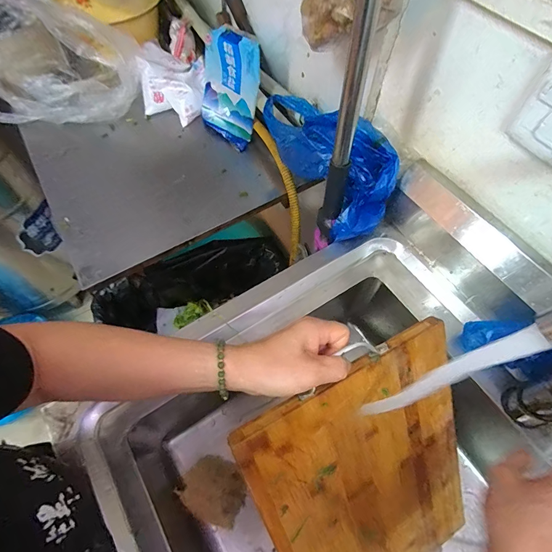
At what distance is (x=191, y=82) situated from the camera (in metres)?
0.667

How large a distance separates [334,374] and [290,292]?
208 mm

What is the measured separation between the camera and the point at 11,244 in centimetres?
98.7

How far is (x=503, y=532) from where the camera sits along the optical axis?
0.289 m

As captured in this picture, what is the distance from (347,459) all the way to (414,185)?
0.372 metres

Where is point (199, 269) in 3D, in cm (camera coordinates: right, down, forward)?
(-15.3, -1.3, 68.8)

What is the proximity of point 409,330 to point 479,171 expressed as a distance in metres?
0.241

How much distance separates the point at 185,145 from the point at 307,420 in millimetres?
592

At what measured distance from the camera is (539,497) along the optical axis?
0.949 feet

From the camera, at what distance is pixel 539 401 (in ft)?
1.290

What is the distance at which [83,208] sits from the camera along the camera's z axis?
24.11 inches

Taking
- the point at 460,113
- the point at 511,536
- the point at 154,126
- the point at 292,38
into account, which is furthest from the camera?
the point at 154,126

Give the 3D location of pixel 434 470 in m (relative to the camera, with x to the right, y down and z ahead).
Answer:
(0.202, 0.249, 0.440)

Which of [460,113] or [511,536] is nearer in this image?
[511,536]

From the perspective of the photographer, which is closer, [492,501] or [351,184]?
[492,501]

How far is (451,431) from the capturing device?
16.89 inches

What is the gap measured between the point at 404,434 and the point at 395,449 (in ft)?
0.068

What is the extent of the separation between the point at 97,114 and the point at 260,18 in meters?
0.356

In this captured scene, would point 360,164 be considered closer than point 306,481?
No

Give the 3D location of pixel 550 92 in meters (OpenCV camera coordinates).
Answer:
(0.255, -0.170, 0.320)

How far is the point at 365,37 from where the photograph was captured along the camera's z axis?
345mm

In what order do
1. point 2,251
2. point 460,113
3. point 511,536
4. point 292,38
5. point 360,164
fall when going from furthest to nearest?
point 2,251 → point 292,38 → point 360,164 → point 460,113 → point 511,536

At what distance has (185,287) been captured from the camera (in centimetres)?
73.2
